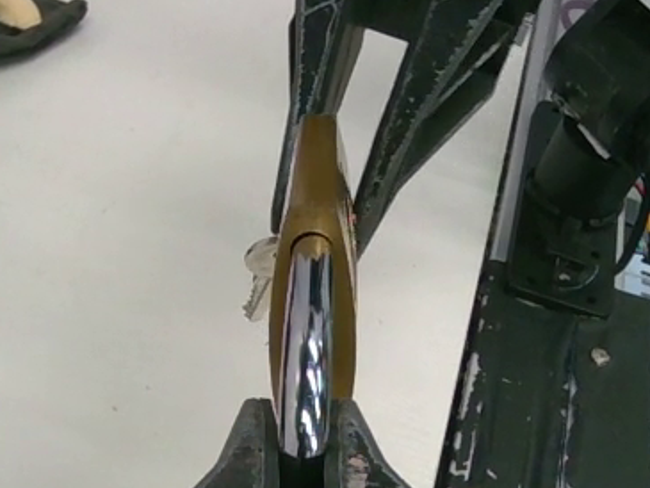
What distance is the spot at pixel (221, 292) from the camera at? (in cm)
approximately 45.4 centimeters
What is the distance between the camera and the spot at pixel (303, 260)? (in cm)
approximately 13.8 centimeters
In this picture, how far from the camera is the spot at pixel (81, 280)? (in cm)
approximately 44.3 centimeters
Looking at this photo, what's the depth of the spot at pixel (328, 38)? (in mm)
approximately 192 millimeters
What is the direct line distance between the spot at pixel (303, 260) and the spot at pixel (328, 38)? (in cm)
approximately 7.6 centimeters
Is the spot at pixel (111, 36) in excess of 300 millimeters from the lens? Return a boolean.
true
